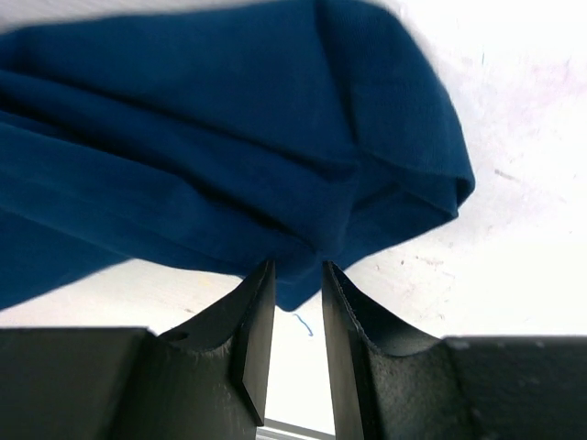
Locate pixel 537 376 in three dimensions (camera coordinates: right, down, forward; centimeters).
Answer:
(2.1, 1.3, 3.1)

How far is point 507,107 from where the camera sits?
14.3 cm

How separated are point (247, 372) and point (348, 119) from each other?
95mm

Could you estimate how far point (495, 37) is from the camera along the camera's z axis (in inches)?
5.05

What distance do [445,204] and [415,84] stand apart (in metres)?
0.046

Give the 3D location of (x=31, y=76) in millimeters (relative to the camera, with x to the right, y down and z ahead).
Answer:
(-99, -55, 131)

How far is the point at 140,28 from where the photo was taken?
12.3cm

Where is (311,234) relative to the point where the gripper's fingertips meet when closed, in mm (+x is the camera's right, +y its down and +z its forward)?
(6, -14, 5)

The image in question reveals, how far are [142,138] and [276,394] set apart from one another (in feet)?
0.759

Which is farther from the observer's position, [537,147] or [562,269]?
[562,269]

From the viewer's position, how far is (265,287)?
11.5 centimetres

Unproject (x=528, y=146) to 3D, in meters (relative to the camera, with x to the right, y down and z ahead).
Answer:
(0.097, -0.034, 0.152)

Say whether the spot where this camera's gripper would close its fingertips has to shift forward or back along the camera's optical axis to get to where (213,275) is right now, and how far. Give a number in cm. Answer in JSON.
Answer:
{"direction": "forward", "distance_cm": 6.0}

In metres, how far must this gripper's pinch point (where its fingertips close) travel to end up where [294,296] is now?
0.043

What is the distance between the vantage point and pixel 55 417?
0.095ft

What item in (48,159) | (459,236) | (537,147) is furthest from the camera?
(459,236)

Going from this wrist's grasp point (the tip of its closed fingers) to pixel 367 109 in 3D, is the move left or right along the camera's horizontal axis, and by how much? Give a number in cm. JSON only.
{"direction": "right", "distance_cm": 2.4}

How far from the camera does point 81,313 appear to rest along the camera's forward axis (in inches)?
9.52

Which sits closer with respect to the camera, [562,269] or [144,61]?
[144,61]

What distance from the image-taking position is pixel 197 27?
0.395 feet

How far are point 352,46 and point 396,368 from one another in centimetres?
10.4

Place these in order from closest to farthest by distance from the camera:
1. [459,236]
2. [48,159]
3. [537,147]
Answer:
[48,159], [537,147], [459,236]

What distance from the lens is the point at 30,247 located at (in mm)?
156

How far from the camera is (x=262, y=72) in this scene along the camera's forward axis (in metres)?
0.126

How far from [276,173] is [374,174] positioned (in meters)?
0.040

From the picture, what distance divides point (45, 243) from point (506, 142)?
0.670 feet

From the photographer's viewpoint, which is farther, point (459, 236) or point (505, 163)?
point (459, 236)
